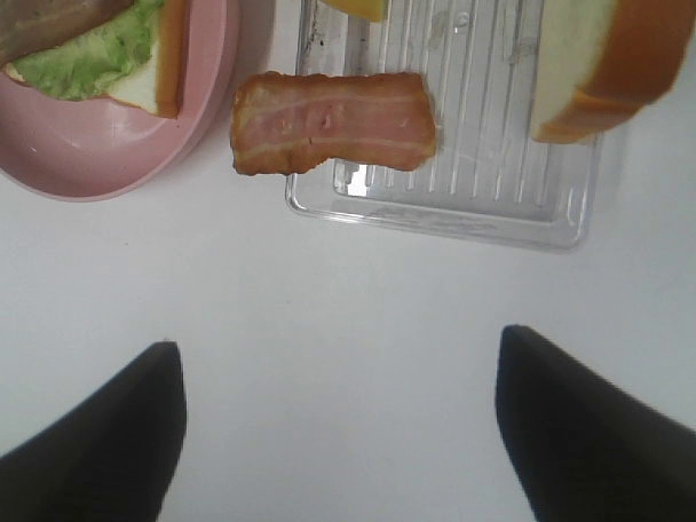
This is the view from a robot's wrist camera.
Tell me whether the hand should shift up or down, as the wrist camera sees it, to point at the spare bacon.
Up from the camera's view.

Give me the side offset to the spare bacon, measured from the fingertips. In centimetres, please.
Around 0.5 cm to the right.

